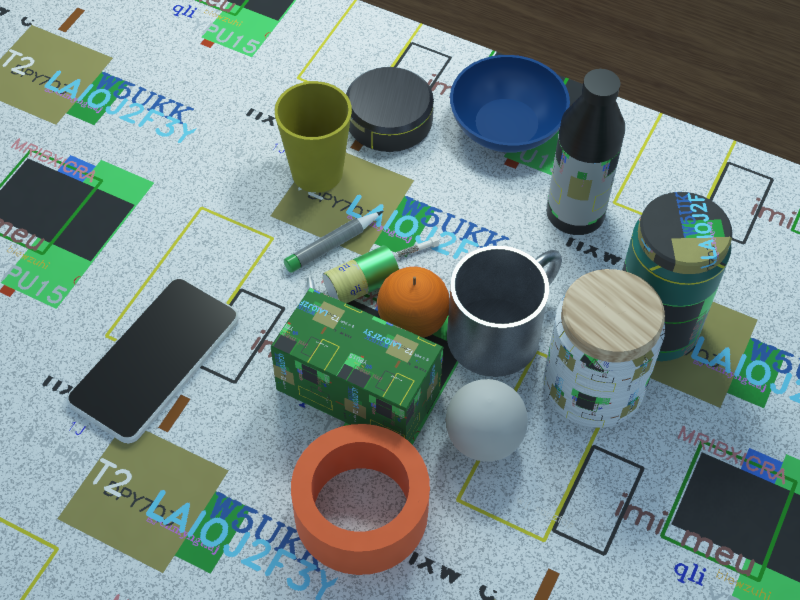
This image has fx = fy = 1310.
Depth reading at pixel (708,298)? (Unit: metres) Tell me briefly.

Measured from the camera, pixel (708,298) is 1.059 m away.

Say the depth of the ball seen at (486,420). (Unit: metres) Use a full sentence.

The range from the camera to the ball seen at (486,420) is 1.029 m.

Has the cup seen at (314,119) got more than 2.1 m of space between it and the camera?

Nope.

pixel (570,205) or the jar seen at (681,262) nearer to camera
Use a full sentence.

Checking pixel (570,205) against the jar seen at (681,262), the one with less depth is the jar seen at (681,262).

What's the distance from my viewpoint to pixel (353,399)? (Unit: metres) Use a full sentence.

From the viewpoint of this photo, pixel (353,399) is 1.054 m away.

